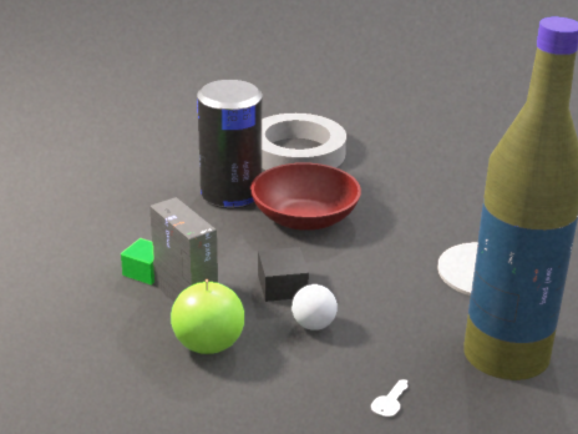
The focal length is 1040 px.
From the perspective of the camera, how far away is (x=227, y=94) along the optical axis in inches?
41.60

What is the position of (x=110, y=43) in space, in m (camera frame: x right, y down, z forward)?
(-0.253, -0.246, 1.489)

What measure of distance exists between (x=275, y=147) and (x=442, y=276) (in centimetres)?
27.7

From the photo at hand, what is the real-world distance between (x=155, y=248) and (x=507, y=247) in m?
0.329

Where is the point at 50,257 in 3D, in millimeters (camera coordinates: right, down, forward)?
(-231, 39, 1016)

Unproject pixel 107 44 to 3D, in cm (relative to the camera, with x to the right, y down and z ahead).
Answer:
(-25.6, -24.4, 148.5)

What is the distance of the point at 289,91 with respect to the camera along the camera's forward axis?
136.1cm

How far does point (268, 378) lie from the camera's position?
86.5cm

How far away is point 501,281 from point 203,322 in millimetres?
246

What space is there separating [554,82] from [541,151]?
0.170 ft

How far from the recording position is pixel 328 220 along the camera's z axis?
1.034 meters

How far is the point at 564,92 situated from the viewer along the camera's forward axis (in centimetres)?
75.7

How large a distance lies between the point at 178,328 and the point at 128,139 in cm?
42.2

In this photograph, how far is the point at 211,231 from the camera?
89.9 cm

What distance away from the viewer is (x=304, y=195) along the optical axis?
1116 millimetres

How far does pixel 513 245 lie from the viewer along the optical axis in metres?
0.801

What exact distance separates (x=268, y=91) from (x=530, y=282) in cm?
62.5

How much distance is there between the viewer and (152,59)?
56.79 inches
